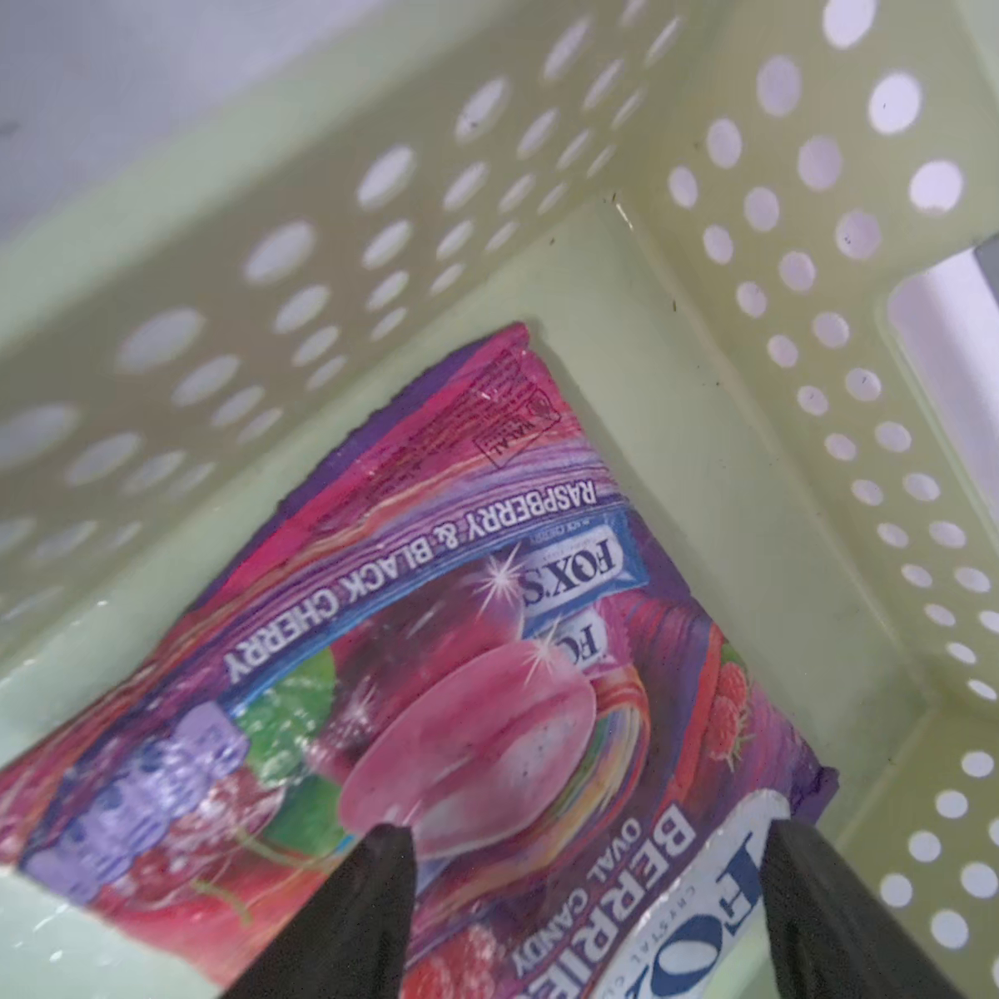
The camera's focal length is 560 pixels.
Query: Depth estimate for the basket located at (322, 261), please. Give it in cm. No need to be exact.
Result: 8 centimeters
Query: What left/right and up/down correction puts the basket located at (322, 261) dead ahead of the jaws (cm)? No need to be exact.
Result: 4 centimeters to the left, 8 centimeters up
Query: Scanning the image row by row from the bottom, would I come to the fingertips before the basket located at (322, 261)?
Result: yes
